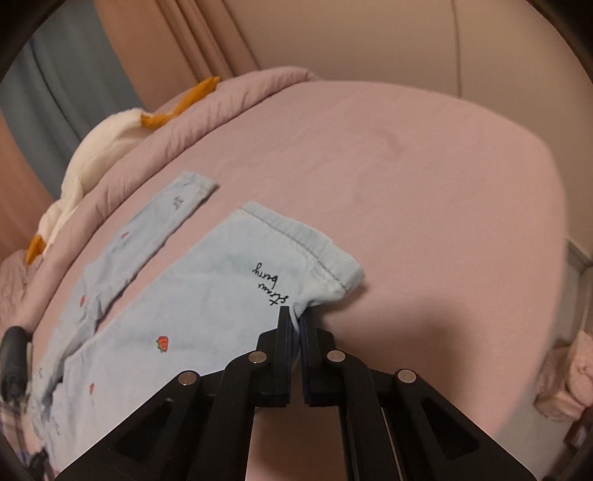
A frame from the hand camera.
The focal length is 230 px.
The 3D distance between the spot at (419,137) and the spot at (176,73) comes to 126.3 centimeters.
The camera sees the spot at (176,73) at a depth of 80.3 centimeters.
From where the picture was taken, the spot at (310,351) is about 8.3 centimeters away.
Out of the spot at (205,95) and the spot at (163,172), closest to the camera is the spot at (163,172).
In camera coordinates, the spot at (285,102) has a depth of 42.0 centimeters.
